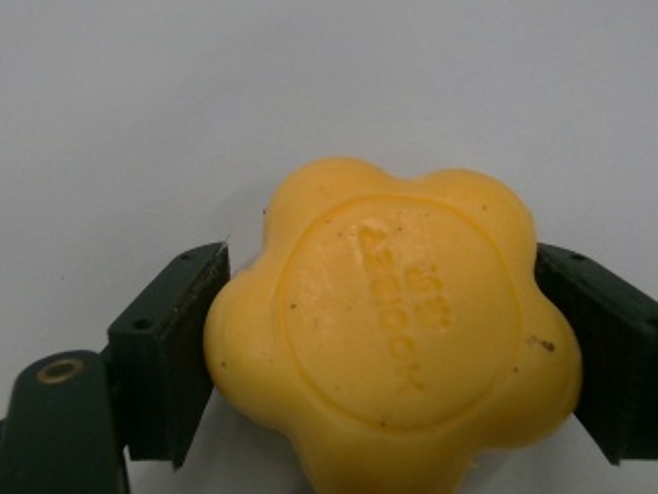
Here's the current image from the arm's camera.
In this photo, of the spot at 149,171 and the spot at 410,453, the one closer to the camera is the spot at 410,453.
From the lens, the spot at 387,328 is about 0.064 meters away.
Out of the spot at 371,225 and the spot at 17,252, the one further from the camera is the spot at 17,252.
The yellow flower-shaped soap at 393,334 sits 0.064 meters from the camera.
The distance between the lens and the spot at 272,239 is 0.074 meters.
The yellow flower-shaped soap at 393,334 lies at a distance from the spot at 375,291 of about 0.007 meters.
Seen from the camera, the spot at 375,291 lies at a depth of 0.065 meters.
